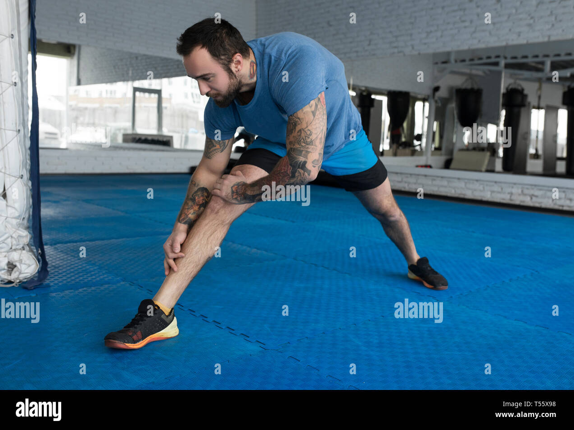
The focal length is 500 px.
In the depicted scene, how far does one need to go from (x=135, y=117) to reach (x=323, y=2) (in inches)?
159

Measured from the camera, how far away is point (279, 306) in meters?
2.43

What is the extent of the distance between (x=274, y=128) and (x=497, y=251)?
2.47 meters

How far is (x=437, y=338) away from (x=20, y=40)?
2.56 meters

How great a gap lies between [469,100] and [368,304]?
519 centimetres

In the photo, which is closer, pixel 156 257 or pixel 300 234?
pixel 156 257

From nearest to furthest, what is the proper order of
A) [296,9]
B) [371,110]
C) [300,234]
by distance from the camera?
[300,234] < [371,110] < [296,9]

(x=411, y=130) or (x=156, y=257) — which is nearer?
(x=156, y=257)

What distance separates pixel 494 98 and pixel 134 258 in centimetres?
530

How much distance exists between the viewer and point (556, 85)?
6.21m

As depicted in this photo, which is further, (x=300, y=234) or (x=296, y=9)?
(x=296, y=9)

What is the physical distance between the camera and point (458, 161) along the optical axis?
23.1 feet

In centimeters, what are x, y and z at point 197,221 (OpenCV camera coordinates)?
(-36, 3, 202)

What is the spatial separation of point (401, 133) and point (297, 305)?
5.86 metres

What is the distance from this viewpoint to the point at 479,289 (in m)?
2.82

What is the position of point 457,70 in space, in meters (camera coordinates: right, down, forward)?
(2.40, -2.04, 7.06)

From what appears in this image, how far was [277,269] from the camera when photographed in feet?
10.3

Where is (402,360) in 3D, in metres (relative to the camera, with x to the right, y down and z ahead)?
(0.44, 0.55, 1.89)

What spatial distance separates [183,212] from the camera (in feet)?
6.84

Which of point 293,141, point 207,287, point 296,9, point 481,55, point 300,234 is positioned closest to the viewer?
point 293,141

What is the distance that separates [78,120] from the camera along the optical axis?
28.8 feet

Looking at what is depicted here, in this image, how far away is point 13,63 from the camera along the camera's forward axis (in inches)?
102

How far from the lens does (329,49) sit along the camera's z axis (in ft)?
28.8
